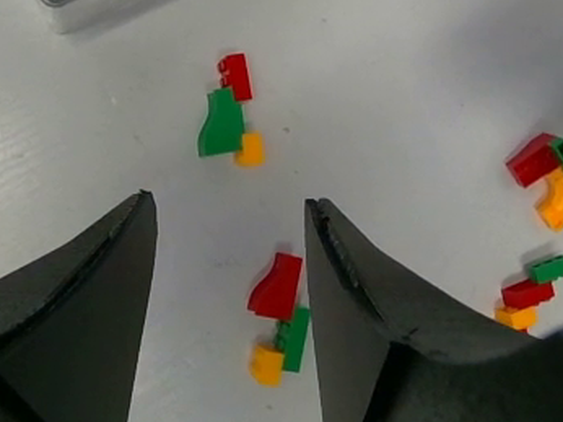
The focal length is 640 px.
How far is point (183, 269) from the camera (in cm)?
31.7
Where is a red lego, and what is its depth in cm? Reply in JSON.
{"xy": [275, 294], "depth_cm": 31.6}
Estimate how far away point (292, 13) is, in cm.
34.6
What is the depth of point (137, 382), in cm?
30.6
